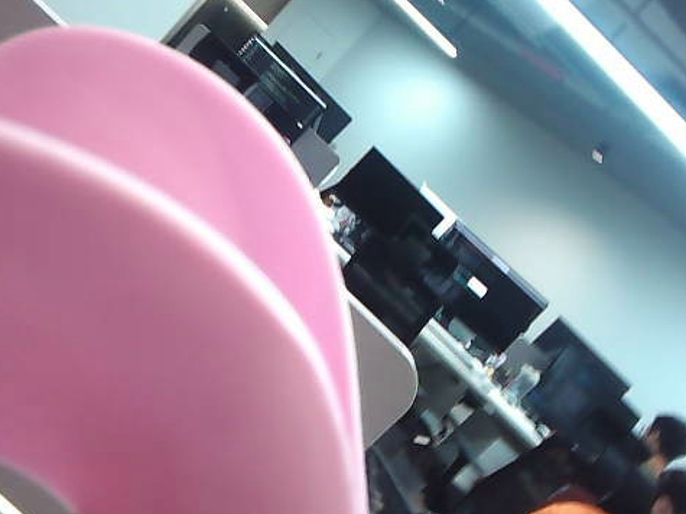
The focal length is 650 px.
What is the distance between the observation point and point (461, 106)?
4.130m

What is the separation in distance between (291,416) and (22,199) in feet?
0.117

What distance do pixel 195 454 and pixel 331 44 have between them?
438.9 cm

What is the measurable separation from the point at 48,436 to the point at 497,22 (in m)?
4.472

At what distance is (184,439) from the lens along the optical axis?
7.3 centimetres

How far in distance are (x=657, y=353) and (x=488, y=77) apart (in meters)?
1.897

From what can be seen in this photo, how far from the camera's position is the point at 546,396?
3418mm

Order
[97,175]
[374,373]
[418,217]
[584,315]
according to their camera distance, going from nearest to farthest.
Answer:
1. [97,175]
2. [374,373]
3. [418,217]
4. [584,315]

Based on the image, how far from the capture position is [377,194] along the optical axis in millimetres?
3023

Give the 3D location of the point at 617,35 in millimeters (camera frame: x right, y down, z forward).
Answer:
(1429, -1157, 3423)

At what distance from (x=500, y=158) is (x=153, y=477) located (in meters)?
4.140

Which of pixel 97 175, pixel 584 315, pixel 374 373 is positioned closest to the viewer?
pixel 97 175

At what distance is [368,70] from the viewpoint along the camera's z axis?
4.230 m

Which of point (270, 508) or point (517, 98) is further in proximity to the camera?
point (517, 98)

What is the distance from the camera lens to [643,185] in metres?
3.924

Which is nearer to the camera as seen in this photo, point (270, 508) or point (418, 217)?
point (270, 508)

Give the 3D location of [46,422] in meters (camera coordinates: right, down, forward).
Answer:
(-0.033, 0.018, 0.074)

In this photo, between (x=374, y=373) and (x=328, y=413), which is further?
(x=374, y=373)

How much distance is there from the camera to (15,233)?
0.214ft

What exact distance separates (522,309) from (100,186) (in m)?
3.458

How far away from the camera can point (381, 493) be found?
3.46 inches

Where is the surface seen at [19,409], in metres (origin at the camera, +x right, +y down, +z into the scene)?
(-0.036, 0.017, 0.073)

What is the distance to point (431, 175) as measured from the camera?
4.064 m
